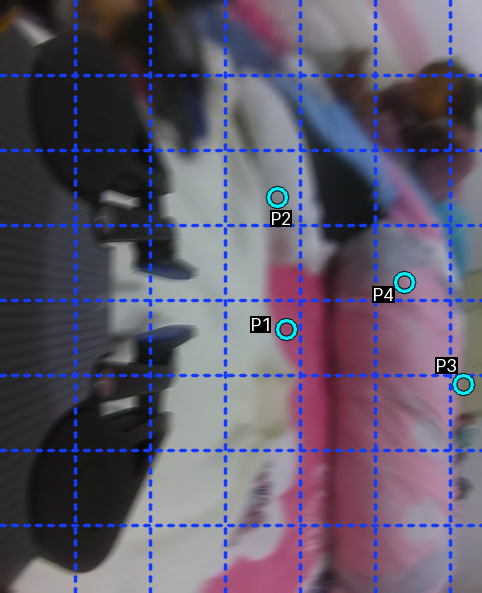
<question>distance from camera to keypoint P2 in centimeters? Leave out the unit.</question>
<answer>27.2</answer>
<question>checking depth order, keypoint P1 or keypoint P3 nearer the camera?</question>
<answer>keypoint P1</answer>
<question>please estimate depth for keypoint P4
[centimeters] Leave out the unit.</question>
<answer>35.5</answer>
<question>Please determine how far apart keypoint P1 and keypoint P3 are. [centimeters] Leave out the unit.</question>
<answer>178.3</answer>
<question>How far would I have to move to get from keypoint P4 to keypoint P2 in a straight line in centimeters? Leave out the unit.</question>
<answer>22.4</answer>
